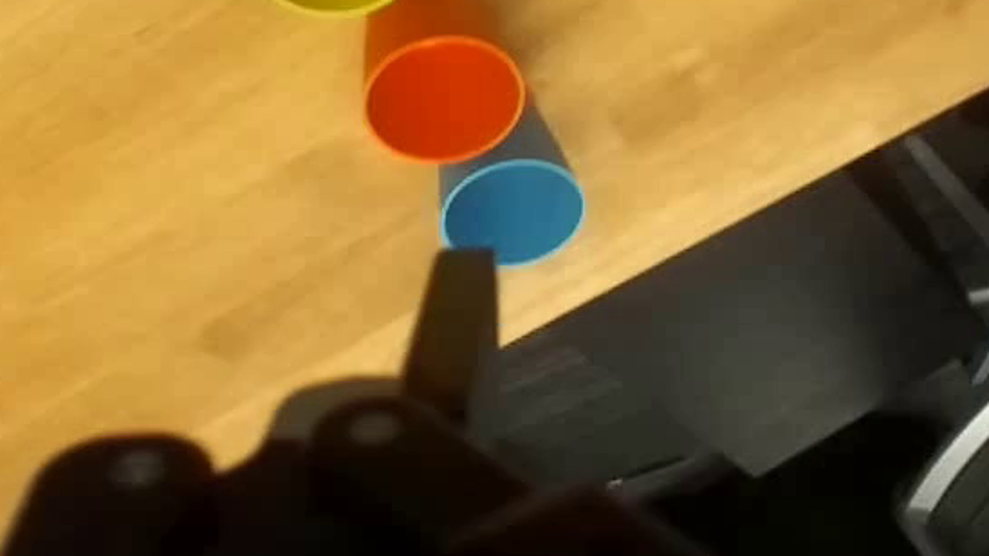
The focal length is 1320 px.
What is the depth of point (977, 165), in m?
1.883
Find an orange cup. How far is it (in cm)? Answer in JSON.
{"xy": [444, 92], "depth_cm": 68.7}
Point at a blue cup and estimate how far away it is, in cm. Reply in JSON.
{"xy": [500, 201], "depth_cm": 73.6}
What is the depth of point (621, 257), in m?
0.855
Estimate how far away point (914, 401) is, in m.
1.845
